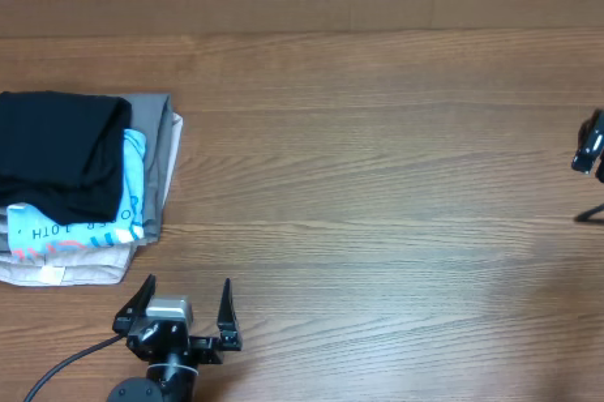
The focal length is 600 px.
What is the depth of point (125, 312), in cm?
70.0
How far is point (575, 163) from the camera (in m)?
0.635
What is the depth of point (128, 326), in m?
0.689
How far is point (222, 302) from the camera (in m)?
0.718
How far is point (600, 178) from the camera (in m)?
0.613
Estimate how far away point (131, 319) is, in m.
0.701
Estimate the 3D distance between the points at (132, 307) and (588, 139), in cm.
54.6
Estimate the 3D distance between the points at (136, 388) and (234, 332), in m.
0.146
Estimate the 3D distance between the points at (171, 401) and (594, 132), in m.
0.517
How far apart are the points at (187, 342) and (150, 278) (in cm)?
11.8
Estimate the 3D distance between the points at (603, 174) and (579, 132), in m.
0.089
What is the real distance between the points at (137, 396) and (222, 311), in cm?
15.0
